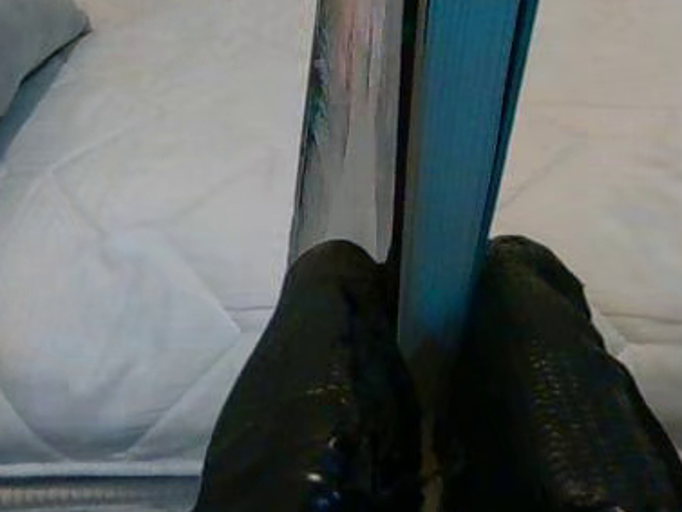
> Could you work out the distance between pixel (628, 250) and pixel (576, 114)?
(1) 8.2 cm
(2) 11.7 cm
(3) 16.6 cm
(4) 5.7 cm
(2) 11.7 cm
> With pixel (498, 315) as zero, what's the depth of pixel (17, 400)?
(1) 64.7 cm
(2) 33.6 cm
(2) 33.6 cm
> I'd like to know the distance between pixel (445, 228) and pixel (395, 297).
1.1 cm
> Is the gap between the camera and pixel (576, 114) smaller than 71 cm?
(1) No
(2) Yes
(2) Yes
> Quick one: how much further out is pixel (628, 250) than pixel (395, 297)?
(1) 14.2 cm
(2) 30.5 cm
(2) 30.5 cm
